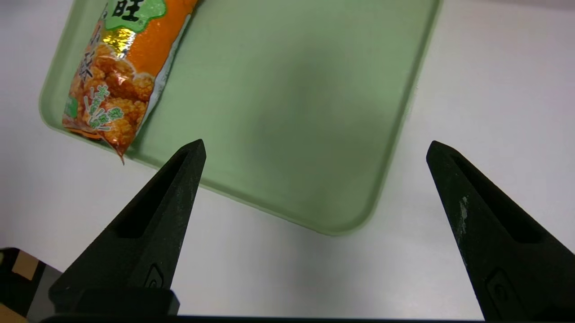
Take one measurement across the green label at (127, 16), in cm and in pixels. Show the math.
Actual size ≈ 5.2 cm
Edge pixels: (105, 16), (161, 16)
Size in the image = 161 − 105 = 56 px
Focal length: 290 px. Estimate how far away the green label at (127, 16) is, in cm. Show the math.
Depth = focal length × actual size / size in the image = 290 × 5.2 / 56 = 26.9 cm
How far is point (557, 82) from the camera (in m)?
0.220
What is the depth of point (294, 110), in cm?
26.5
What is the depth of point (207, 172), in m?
0.279
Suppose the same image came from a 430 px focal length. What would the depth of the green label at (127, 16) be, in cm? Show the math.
Depth = focal length × actual size / size in the image = 430 × 5.2 / 56 = 39.9 cm
